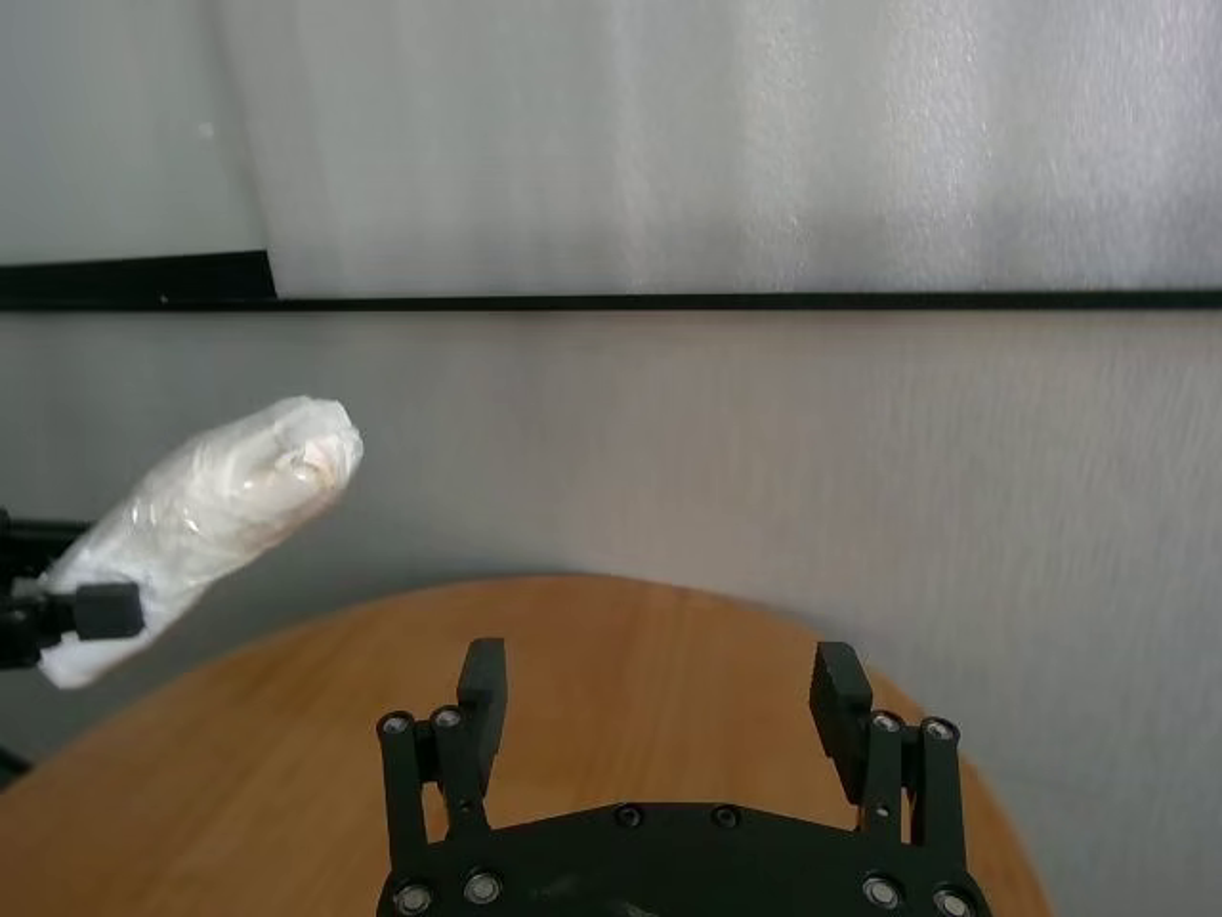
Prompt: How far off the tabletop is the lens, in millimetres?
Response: roughly 322 mm

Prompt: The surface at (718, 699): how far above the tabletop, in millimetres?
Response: roughly 0 mm

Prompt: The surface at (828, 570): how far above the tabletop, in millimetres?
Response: roughly 35 mm

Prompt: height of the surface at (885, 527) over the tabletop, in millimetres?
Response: roughly 77 mm

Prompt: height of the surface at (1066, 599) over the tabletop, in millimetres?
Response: roughly 40 mm

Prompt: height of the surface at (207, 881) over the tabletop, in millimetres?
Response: roughly 0 mm

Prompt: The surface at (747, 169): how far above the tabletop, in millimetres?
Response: roughly 326 mm

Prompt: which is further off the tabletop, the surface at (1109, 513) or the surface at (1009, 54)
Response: the surface at (1009, 54)

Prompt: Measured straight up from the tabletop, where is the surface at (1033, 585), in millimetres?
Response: roughly 47 mm

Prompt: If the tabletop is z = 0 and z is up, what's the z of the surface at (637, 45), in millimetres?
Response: roughly 407 mm

